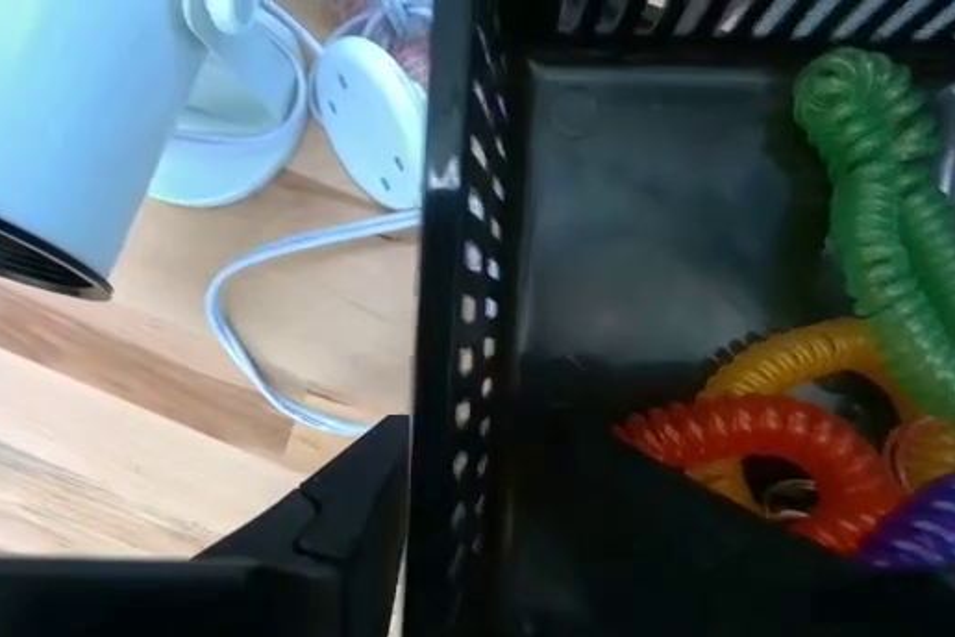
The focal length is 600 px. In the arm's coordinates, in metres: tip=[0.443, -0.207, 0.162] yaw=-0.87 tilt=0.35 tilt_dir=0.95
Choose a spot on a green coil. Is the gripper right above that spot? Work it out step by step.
Green coil: at (920, 287)
Going straight down, the gripper lands at: (485, 430)
Gap right in the image ~ 0.075 m
Gap up in the image ~ 0.027 m
Image right, in the arm's axes = (cos(yaw), sin(yaw)) = (cos(-0.87), sin(-0.87)) = (0.645, -0.764)
Image up, in the arm's axes = (-sin(yaw), cos(yaw)) = (0.764, 0.645)
Move = gap right * image right + gap up * image up = 0.075 * (0.645, -0.764) + 0.027 * (0.764, 0.645) = (0.069, -0.040) m
New position = tip + move = (0.443, -0.207) + (0.069, -0.040) = (0.512, -0.247) m
Length of the move = sqrt(0.069**2 + (-0.040)**2) = 0.080 m
Lined up (within 0.02 m)? 0.080 >= 0.02, so no
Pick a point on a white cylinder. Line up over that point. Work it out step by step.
White cylinder: at (8, 99)
Going straight down, the gripper lands at: (485, 430)
Gap right in the image ~ -0.104 m
Gap up in the image ~ 0.068 m
Image right, in the arm's axes = (cos(yaw), sin(yaw)) = (cos(-0.87), sin(-0.87)) = (0.645, -0.764)
Image up, in the arm's axes = (-sin(yaw), cos(yaw)) = (0.764, 0.645)
Move = gap right * image right + gap up * image up = -0.104 * (0.645, -0.764) + 0.068 * (0.764, 0.645) = (-0.015, 0.123) m
New position = tip + move = (0.443, -0.207) + (-0.015, 0.123) = (0.428, -0.084) m
Length of the move = sqrt((-0.015)**2 + 0.123**2) = 0.124 m
Lined up before the move (within 0.02 m)? 0.124 >= 0.02, so no
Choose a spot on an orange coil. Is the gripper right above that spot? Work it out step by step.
Orange coil: at (691, 436)
Going straight down, the gripper lands at: (485, 430)
Gap right in the image ~ 0.035 m
Gap up in the image ~ 0.001 m
Image right, in the arm's axes = (cos(yaw), sin(yaw)) = (cos(-0.87), sin(-0.87)) = (0.645, -0.764)
Image up, in the arm's axes = (-sin(yaw), cos(yaw)) = (0.764, 0.645)
Move = gap right * image right + gap up * image up = 0.035 * (0.645, -0.764) + 0.001 * (0.764, 0.645) = (0.023, -0.026) m
New position = tip + move = (0.443, -0.207) + (0.023, -0.026) = (0.466, -0.233) m
Length of the move = sqrt(0.023**2 + (-0.026)**2) = 0.035 m
Lined up (within 0.02 m)? 0.035 >= 0.02, so no
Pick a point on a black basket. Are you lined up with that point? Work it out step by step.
Black basket: at (630, 187)
Going straight down, the gripper lands at: (485, 430)
Gap right in the image ~ 0.028 m
Gap up in the image ~ 0.047 m
Image right, in the arm's axes = (cos(yaw), sin(yaw)) = (cos(-0.87), sin(-0.87)) = (0.645, -0.764)
Image up, in the arm's axes = (-sin(yaw), cos(yaw)) = (0.764, 0.645)
Move = gap right * image right + gap up * image up = 0.028 * (0.645, -0.764) + 0.047 * (0.764, 0.645) = (0.054, 0.009) m
New position = tip + move = (0.443, -0.207) + (0.054, 0.009) = (0.497, -0.198) m
Length of the move = sqrt(0.054**2 + 0.009**2) = 0.055 m
Lined up (within 0.02 m)? 0.055 >= 0.02, so no
